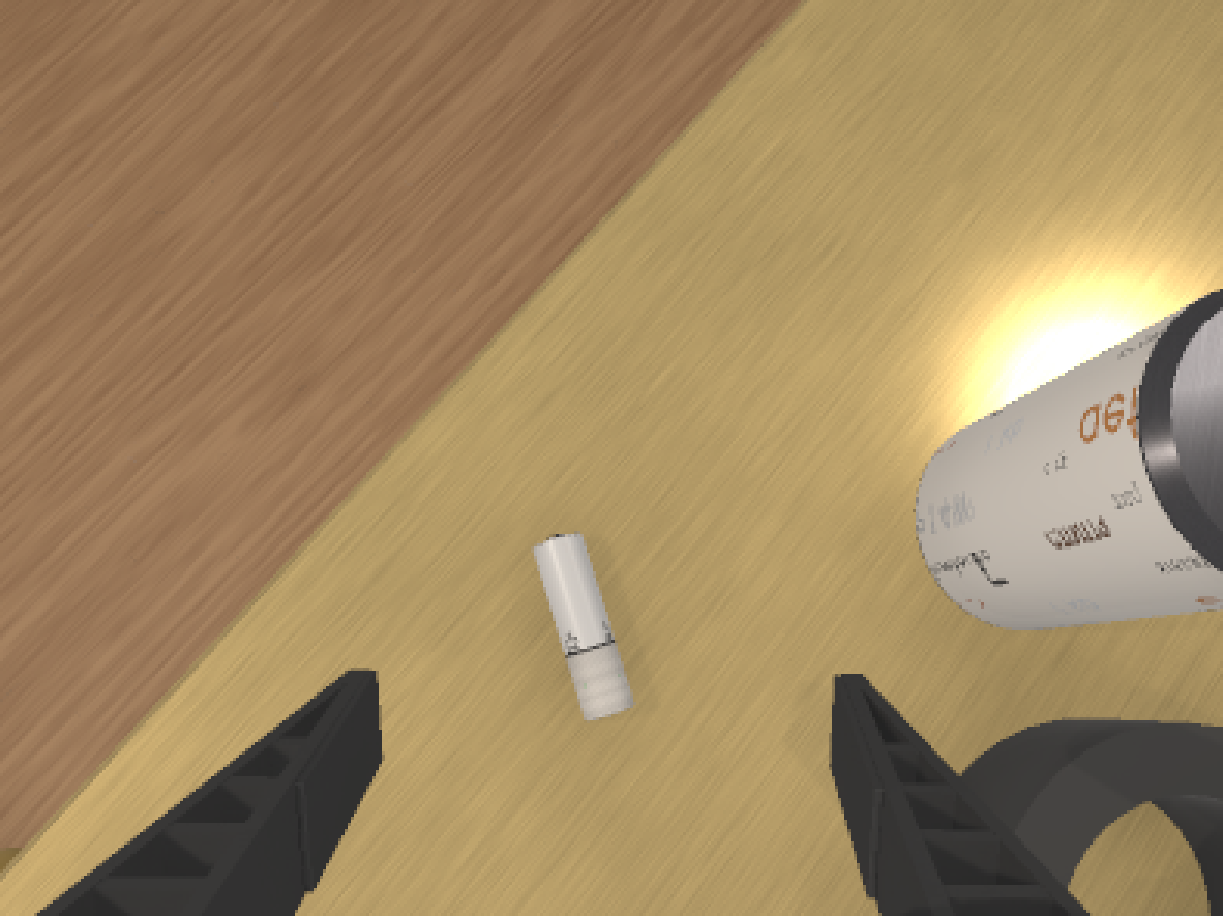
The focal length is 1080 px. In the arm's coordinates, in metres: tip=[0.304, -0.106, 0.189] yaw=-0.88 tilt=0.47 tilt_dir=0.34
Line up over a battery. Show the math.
Battery: at (582, 625)
Where the gripper would land: (553, 707)
Error right in the picture ≈ 0.006 m
Error up in the picture ≈ 0.022 m
Picture right, in the arm's axes = (cos(yaw), sin(yaw)) = (cos(-0.88), sin(-0.88)) = (0.637, -0.771)
Picture up, in the arm's axes = (-sin(yaw), cos(yaw)) = (0.771, 0.637)
Move = error right × picture right + error up × picture up = 0.006 × (0.637, -0.771) + 0.022 × (0.771, 0.637) = (0.021, 0.009) m
New position = tip + move = (0.304, -0.106) + (0.021, 0.009) = (0.325, -0.097) m
Length of the move = √(0.021² + 0.009²) = 0.023 m
Lined up to begin with (within 0.02 m)? 0.023 ≥ 0.02, so no
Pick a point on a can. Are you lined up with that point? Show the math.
Can: at (1184, 470)
Where the gripper would land: (553, 707)
Error right in the picture ≈ 0.113 m
Error up in the picture ≈ 0.047 m
Picture right, in the arm's axes = (cos(yaw), sin(yaw)) = (cos(-0.88), sin(-0.88)) = (0.637, -0.771)
Picture up, in the arm's axes = (-sin(yaw), cos(yaw)) = (0.771, 0.637)
Move = error right × picture right + error up × picture up = 0.113 × (0.637, -0.771) + 0.047 × (0.771, 0.637) = (0.108, -0.057) m
New position = tip + move = (0.304, -0.106) + (0.108, -0.057) = (0.412, -0.163) m
Length of the move = √(0.108² + (-0.057)²) = 0.122 m
Lined up (within 0.02 m)? 0.122 ≥ 0.02, so no
